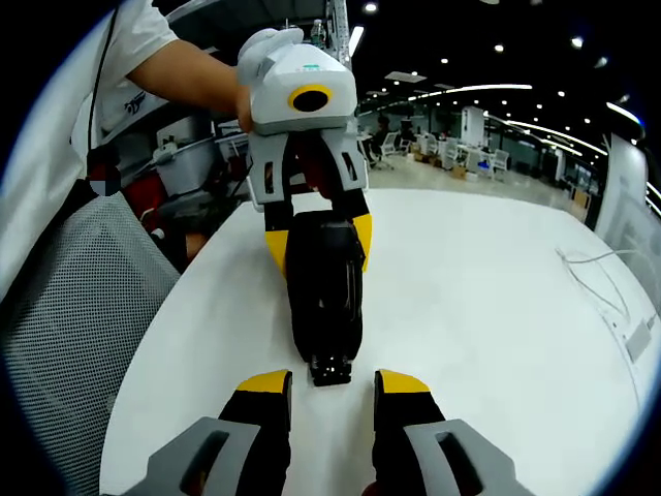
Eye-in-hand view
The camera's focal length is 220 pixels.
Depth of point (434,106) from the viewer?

Roughly 155.2 inches from the viewpoint.

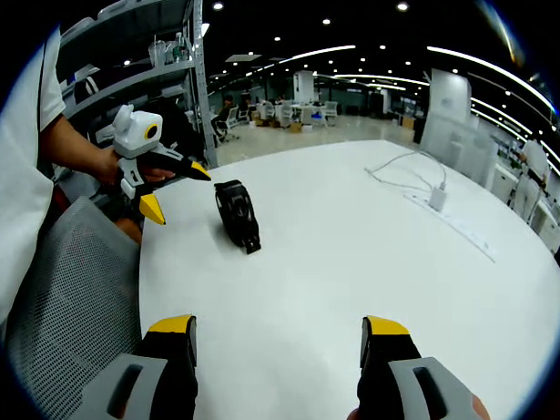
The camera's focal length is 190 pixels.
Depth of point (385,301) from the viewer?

Roughly 7.3 inches from the viewpoint.

